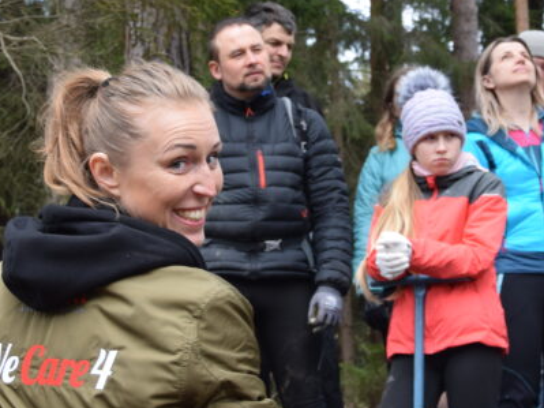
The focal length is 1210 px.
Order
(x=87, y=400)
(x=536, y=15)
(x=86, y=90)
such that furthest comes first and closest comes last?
(x=536, y=15) → (x=86, y=90) → (x=87, y=400)

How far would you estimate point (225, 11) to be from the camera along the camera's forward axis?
7.22 metres

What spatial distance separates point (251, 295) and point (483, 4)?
1171cm

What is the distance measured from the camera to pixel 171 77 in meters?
2.44

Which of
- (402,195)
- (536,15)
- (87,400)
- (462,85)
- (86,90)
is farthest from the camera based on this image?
(536,15)

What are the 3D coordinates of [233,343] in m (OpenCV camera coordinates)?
(-0.07, 0.24, 2.14)

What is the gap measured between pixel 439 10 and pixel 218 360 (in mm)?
13641

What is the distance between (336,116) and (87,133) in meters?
10.2

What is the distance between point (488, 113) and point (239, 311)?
387cm

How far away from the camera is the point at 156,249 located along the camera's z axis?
7.11 feet

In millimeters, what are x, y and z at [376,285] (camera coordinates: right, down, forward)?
(440, 341, 5073)

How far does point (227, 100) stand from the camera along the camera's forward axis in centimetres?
546

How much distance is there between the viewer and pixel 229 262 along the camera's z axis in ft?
17.0

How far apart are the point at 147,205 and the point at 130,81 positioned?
10.0 inches

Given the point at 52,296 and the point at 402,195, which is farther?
the point at 402,195

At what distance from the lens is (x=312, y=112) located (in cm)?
558

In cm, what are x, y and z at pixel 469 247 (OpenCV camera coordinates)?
(81, 18, 493)

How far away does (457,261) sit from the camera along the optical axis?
4.88 metres

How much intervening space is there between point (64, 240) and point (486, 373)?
308 cm

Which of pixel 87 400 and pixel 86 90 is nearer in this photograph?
pixel 87 400

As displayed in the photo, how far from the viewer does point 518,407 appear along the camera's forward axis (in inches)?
205

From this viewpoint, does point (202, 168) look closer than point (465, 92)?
Yes

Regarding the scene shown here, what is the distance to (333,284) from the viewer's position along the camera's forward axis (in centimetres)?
517
